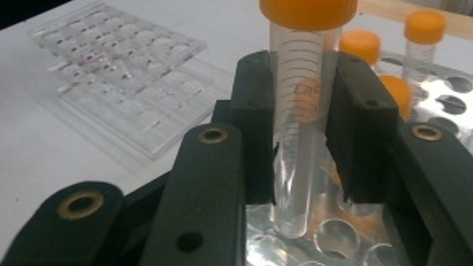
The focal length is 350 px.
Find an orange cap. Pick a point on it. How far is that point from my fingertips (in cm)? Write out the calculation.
Where the fingertips would meet: pixel (301, 105), depth ≈ 11.2 cm
Orange cap: pixel (425, 23), depth ≈ 19.1 cm
Ahead = object depth - fingertip depth = 19.1 - 11.2 = 7.9 cm
Right of the fingertips ≈ 7.4 cm
Down from the fingertips ≈ -4.0 cm
Distance = √(ahead² + right² + down²) = √(7.9² + 7.4² + (-4.0)²) = 11.5 cm
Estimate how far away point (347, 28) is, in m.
0.440
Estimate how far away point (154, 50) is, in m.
0.290
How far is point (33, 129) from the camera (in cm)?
32.2
